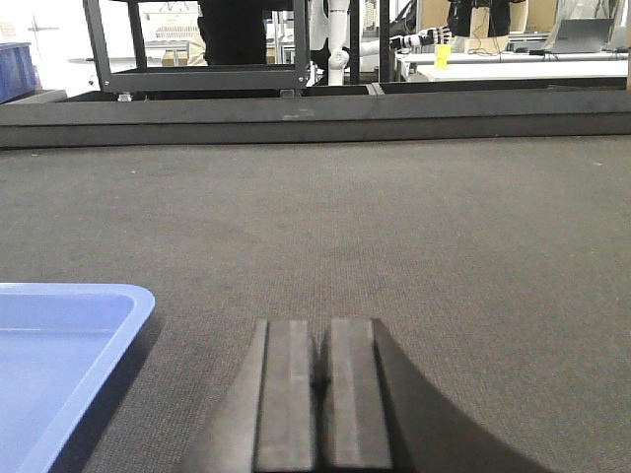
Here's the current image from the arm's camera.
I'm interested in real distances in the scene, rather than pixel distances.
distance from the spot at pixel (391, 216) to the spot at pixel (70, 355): 36.3 centimetres
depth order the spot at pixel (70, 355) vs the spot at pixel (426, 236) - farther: the spot at pixel (426, 236)
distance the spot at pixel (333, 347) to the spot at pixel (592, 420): 25.6 centimetres
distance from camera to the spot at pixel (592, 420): 28.2 centimetres
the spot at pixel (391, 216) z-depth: 57.6 centimetres
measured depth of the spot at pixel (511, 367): 32.7 centimetres
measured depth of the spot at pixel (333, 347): 10.0 centimetres
